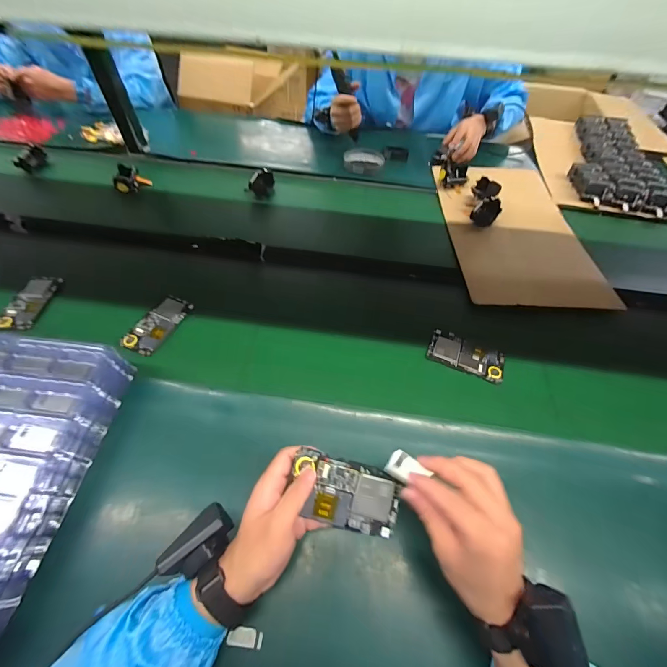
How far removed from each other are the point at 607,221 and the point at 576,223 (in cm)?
6.6

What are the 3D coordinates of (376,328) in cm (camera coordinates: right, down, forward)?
(9.3, -1.0, 69.3)

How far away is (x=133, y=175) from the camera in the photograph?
799 mm

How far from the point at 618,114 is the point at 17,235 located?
6.127 feet

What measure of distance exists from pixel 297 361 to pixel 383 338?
0.191 metres

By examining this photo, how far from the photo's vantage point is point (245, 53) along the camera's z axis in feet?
3.613

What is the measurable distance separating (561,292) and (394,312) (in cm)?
35.0

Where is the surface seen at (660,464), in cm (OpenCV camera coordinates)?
(44.7, 17.9, 43.9)

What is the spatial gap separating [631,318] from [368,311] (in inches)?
35.82

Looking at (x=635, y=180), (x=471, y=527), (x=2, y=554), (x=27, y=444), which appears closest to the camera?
(x=471, y=527)

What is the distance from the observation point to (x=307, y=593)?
37.3cm

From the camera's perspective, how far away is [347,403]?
2.320 feet

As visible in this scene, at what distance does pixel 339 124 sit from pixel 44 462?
0.940 metres

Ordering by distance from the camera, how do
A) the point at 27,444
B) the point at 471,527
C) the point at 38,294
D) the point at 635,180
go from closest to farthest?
the point at 471,527, the point at 27,444, the point at 38,294, the point at 635,180

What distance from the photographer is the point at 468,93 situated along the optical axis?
1.030m

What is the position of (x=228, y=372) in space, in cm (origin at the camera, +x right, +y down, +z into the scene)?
(-19.7, 7.3, 60.4)

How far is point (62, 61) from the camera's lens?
1.079 m

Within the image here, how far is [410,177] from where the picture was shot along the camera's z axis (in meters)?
0.879

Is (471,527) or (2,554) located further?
(2,554)

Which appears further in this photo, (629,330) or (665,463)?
(629,330)

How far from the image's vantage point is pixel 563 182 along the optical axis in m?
0.890

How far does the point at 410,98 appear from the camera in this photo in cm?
101.4

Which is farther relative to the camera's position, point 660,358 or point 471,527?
point 660,358
